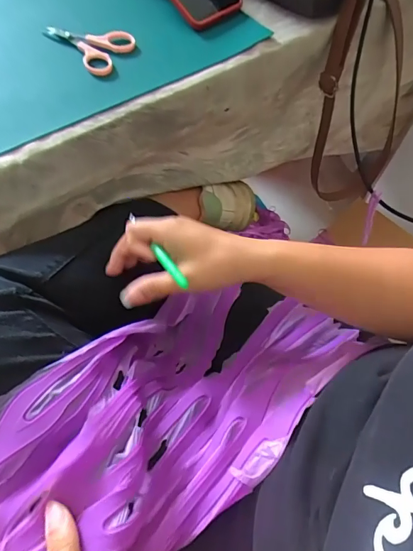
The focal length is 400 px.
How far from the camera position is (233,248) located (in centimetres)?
35.0

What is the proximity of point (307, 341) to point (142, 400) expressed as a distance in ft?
0.637

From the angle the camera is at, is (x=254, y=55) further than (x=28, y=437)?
Yes

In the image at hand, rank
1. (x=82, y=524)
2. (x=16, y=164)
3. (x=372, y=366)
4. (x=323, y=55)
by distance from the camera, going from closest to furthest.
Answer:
(x=82, y=524) → (x=372, y=366) → (x=16, y=164) → (x=323, y=55)

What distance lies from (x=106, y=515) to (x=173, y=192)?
16.41 inches

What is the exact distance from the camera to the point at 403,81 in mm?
777

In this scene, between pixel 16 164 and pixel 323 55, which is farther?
pixel 323 55

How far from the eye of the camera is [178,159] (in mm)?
579

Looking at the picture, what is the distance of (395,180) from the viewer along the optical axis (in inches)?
41.65

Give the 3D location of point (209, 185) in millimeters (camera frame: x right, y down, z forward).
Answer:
(5, -135, 605)

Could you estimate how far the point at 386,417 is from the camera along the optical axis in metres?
0.232

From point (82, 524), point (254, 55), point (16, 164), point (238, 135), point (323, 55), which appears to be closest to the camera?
point (82, 524)

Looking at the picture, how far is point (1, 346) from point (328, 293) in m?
0.277

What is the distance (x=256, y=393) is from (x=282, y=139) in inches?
16.83

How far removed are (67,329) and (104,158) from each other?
19.8cm

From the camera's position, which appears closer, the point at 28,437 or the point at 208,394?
the point at 28,437

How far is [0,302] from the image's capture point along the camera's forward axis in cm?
33.0

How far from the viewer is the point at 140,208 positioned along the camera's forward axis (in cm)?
56.6

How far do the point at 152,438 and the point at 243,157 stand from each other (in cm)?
44.0

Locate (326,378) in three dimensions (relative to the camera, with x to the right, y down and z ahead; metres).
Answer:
(0.108, 0.092, 0.361)

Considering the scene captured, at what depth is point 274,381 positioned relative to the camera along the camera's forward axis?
0.386 metres

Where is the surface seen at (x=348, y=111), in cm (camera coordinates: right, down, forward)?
(23.3, -27.1, 66.1)

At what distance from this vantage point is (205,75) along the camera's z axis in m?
0.449
